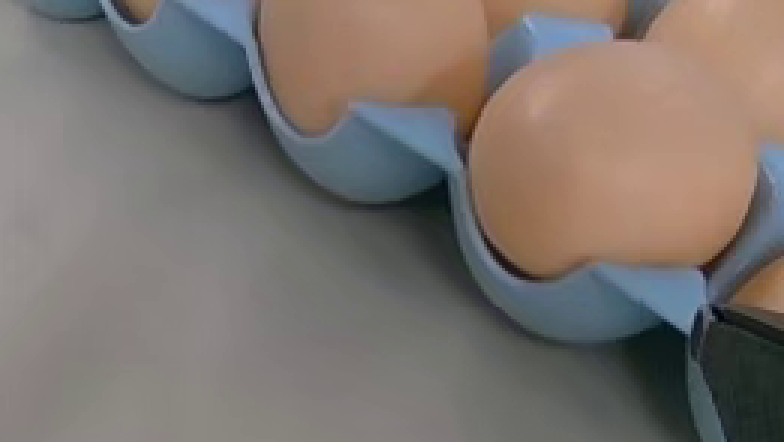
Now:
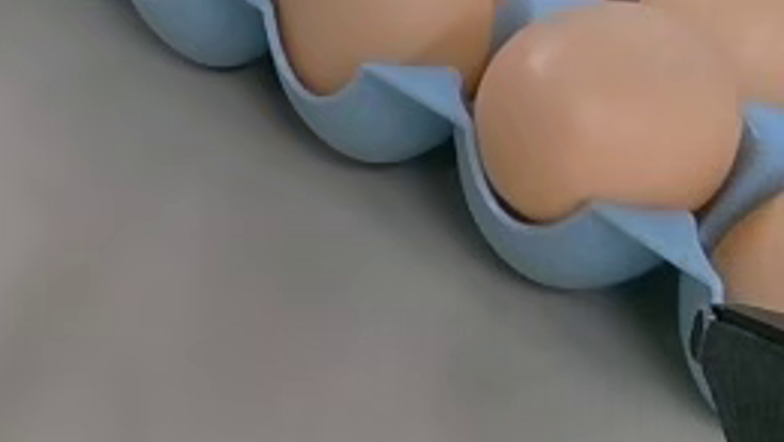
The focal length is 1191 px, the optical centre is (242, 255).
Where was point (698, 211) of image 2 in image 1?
[706, 267]
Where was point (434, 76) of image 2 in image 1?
[425, 118]
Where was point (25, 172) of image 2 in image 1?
out of view
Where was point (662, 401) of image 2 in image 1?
out of view
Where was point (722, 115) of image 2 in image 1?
[733, 162]
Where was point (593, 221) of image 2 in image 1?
[592, 279]
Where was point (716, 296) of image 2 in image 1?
hidden
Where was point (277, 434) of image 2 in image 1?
out of view
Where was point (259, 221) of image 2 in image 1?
[240, 267]
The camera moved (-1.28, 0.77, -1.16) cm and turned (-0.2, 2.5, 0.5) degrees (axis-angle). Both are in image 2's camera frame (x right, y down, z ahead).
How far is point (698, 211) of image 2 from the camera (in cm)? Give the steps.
In image 1: (706, 267)
Lens distortion: small
Corrected for the turn = (706, 267) rotated by (0.2, -2.5, -0.5) degrees = (647, 259)
Shift in x = 647 - 698 = -51 px
Pixels from centre = 647 - 242 = 405 px
Depth = (focal length * move right - pixels from centre * move ahead) / shift = (1191 * (-1.28) - 405 * (-1.16)) / (-51) = (-1524.48 - (-469.8)) / (-51) = -1054.68 / (-51) = 20.7 cm
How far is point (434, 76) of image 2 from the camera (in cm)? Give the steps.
In image 1: (425, 118)
Lens distortion: small
Corrected for the turn = (425, 118) rotated by (0.2, -2.5, -0.5) degrees = (371, 113)
Shift in x = 371 - 434 = -63 px
Pixels from centre = 371 - 242 = 129 px
Depth = (focal length * move right - pixels from centre * move ahead) / shift = (1191 * (-1.28) - 129 * (-1.16)) / (-63) = (-1524.48 - (-149.64)) / (-63) = -1374.84 / (-63) = 21.8 cm
